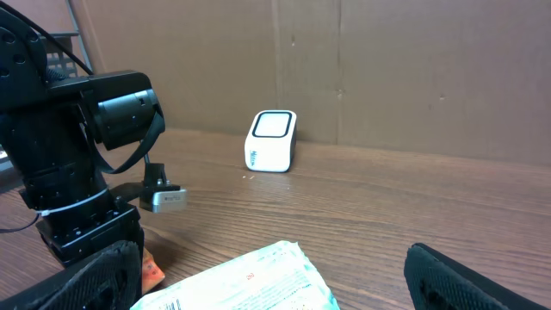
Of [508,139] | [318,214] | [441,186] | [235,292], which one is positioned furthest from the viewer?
[508,139]

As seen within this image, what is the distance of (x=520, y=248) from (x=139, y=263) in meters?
0.42

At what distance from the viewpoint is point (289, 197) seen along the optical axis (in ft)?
1.51

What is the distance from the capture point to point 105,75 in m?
0.26

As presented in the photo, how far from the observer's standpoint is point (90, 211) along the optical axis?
24.9cm

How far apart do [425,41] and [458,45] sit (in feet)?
0.17

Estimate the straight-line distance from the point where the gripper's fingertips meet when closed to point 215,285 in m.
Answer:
0.11

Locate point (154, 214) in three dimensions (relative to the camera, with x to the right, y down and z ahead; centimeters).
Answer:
(-18.9, 9.7, 44.3)

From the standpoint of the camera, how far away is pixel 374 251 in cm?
34.0

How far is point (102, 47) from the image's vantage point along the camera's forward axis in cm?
86.3

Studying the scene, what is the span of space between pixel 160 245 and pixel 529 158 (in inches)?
25.15

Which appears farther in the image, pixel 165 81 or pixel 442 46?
pixel 165 81

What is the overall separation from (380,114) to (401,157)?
0.315ft

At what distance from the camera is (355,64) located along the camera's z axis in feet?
1.84

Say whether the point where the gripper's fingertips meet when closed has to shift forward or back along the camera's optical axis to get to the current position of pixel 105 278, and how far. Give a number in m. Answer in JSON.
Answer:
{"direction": "back", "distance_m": 0.018}

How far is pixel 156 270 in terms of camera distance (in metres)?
0.31

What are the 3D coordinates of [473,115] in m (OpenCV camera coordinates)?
(0.369, -0.070, 0.508)

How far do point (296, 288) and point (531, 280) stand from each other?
287 mm

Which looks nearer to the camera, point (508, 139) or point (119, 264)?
point (119, 264)

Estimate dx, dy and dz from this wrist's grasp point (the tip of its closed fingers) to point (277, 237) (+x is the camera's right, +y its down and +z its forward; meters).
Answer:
(0.006, 0.077, 0.282)

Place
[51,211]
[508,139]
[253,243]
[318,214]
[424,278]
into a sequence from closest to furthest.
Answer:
1. [424,278]
2. [51,211]
3. [253,243]
4. [318,214]
5. [508,139]

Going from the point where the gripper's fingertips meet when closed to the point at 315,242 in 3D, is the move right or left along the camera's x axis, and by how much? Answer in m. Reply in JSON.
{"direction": "right", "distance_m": 0.055}

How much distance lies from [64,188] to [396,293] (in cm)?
33.1

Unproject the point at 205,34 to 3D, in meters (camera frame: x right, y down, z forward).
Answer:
(-0.166, -0.293, 0.684)

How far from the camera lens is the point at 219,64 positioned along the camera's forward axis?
70.2cm

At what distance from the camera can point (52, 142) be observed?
0.23m
